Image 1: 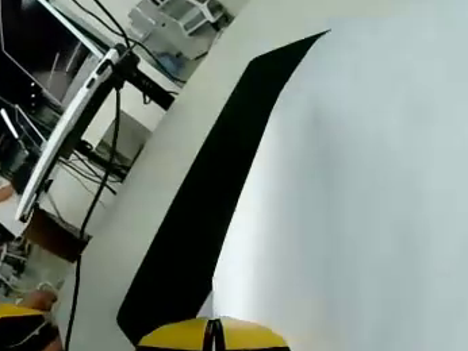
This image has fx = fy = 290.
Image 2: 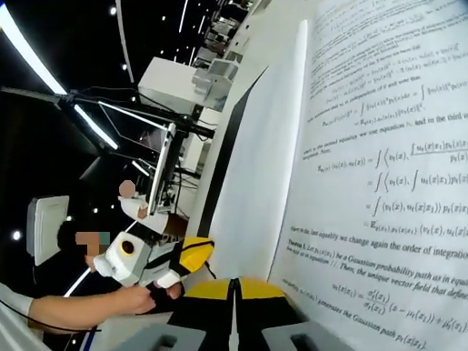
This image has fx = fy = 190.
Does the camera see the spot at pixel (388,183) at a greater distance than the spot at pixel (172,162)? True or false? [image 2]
false
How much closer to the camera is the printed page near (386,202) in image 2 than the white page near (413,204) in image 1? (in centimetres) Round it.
6 centimetres
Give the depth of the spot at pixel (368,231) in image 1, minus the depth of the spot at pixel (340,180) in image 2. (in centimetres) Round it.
4 centimetres
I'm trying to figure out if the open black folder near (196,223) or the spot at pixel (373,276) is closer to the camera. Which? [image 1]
the spot at pixel (373,276)
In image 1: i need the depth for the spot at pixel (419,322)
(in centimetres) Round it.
8 centimetres
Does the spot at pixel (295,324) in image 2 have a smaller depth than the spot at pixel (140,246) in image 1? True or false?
true
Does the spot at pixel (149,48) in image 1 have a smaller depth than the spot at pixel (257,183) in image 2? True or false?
false
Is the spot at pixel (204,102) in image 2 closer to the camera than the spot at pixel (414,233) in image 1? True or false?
false
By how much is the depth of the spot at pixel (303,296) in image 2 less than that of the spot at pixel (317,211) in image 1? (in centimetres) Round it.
8 centimetres
